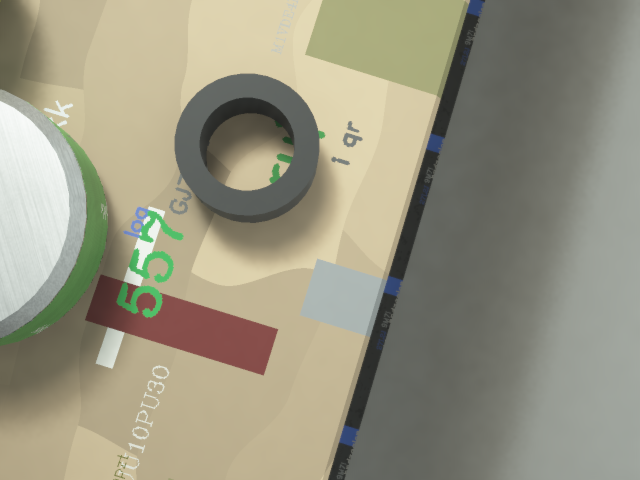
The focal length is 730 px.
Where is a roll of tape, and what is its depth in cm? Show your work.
Location: (230, 105)
Opposite edges: (232, 220), (261, 75)
Span in the image = √((261 - 232)² + (220 - 75)²) = 148 px
True span ≈ 5.0 cm
Distance from the camera = focal length · true span / span in the image = 730 · 5.0 / 148 = 24.7 cm
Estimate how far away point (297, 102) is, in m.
0.246
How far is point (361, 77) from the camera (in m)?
0.268
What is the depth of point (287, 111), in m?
0.246
